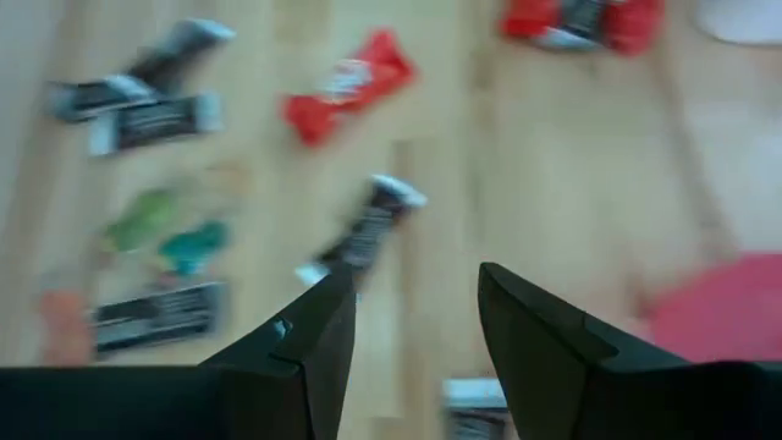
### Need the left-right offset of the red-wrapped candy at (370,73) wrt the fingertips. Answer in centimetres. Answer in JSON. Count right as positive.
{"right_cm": -2.1}

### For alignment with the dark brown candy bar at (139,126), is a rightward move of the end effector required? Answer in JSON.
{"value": false}

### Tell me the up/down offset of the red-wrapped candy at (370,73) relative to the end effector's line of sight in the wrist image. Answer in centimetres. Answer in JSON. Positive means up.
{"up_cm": 5.2}

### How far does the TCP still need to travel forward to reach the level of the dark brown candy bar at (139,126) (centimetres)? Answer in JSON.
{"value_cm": 16.1}

